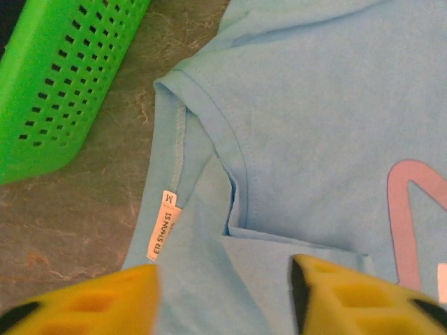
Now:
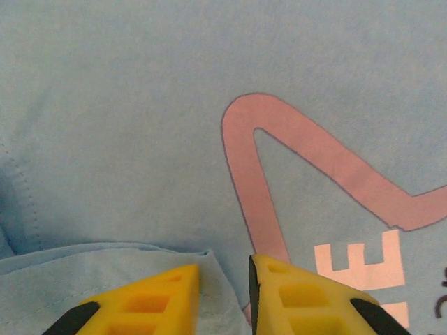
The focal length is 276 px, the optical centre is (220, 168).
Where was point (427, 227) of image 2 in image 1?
out of view
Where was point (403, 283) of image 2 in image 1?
out of view
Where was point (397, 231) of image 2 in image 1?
out of view
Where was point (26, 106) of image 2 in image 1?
[325, 194]
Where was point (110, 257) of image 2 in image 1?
hidden
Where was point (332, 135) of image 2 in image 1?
out of view
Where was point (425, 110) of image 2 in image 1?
out of view
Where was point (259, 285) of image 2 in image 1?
on the gripper
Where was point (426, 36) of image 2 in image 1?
out of view
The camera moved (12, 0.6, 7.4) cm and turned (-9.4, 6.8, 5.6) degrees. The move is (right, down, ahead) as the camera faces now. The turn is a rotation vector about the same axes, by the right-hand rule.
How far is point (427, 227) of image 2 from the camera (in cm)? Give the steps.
Match in image 1: out of view, so can't triangulate
Depth by eye ≈ 10.4 cm
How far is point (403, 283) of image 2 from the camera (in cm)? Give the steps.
Match in image 1: out of view, so can't triangulate
Depth by eye ≈ 10.8 cm
